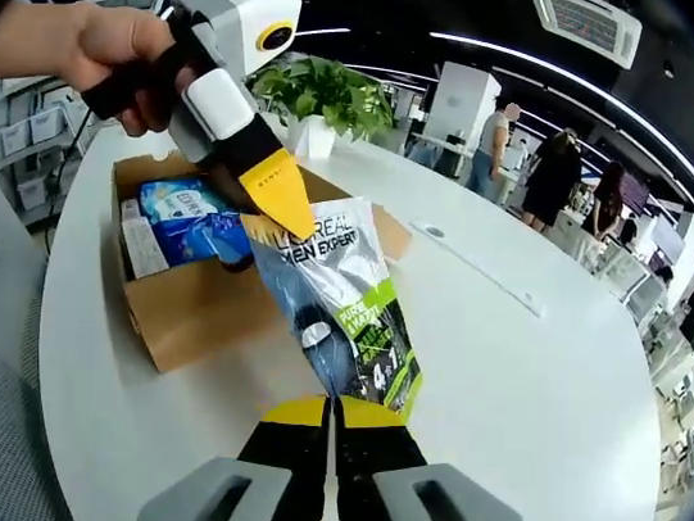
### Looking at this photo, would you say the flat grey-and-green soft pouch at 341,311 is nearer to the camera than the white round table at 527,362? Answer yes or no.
yes

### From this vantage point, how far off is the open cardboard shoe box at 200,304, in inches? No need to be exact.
6 in

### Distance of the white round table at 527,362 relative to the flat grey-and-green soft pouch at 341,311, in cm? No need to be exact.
28 cm

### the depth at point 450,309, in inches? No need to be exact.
12 in

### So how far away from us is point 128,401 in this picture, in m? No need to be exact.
0.13 m

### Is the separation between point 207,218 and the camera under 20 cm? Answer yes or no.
no

